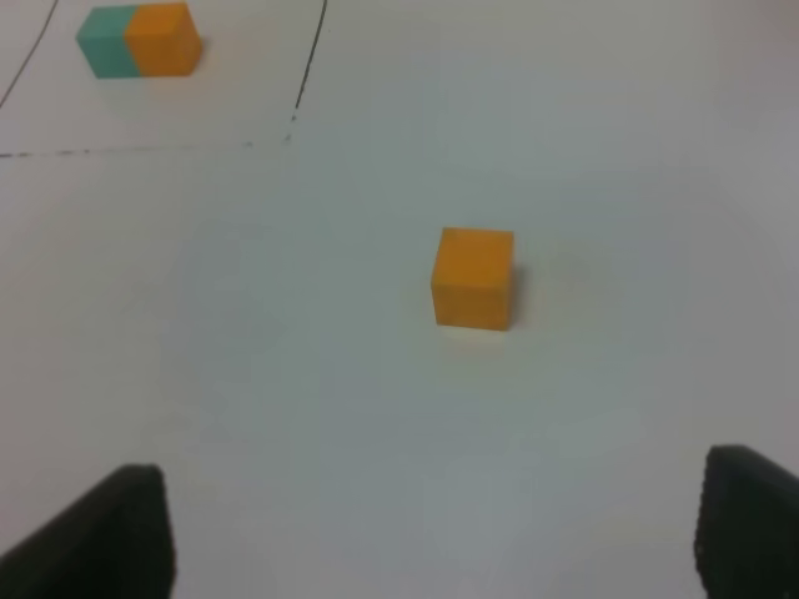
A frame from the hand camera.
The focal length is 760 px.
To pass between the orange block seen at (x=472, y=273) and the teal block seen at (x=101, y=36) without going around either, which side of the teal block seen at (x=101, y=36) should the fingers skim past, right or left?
Right.
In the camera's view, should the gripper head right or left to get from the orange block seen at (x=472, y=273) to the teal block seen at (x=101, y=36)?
Left.
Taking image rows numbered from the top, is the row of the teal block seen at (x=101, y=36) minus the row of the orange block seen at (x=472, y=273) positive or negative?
Negative.
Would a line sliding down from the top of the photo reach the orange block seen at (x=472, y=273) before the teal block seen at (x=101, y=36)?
No.
